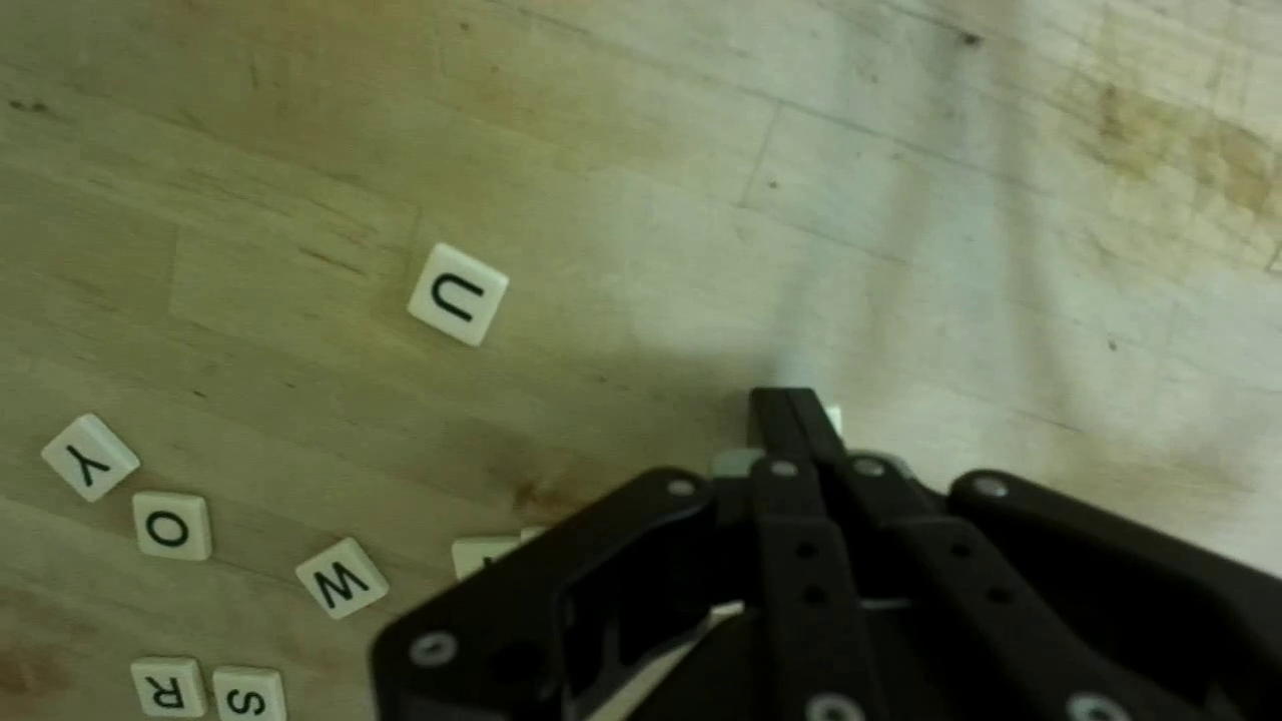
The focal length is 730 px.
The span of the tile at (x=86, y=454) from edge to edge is 1.9 centimetres.
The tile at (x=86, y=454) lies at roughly 19.2 centimetres from the camera.
